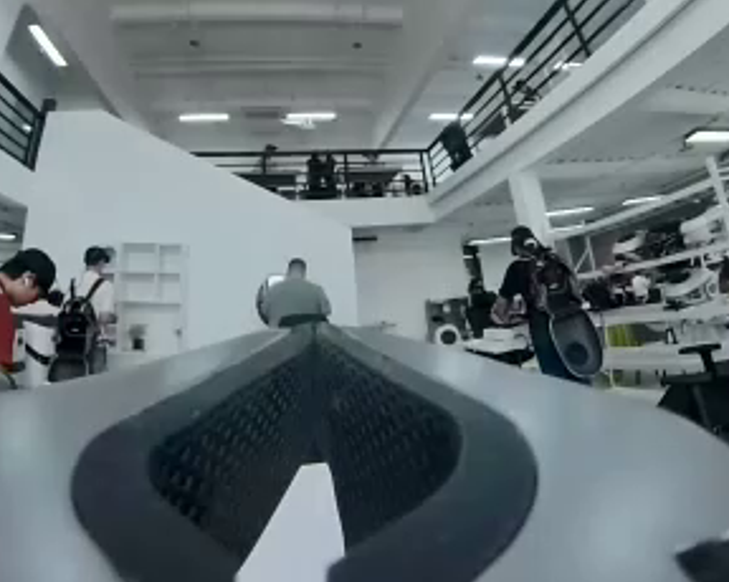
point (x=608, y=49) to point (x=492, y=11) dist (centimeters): 441
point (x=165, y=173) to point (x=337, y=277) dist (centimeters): 231
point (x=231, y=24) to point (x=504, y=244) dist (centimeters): 700
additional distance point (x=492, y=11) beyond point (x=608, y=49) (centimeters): 313
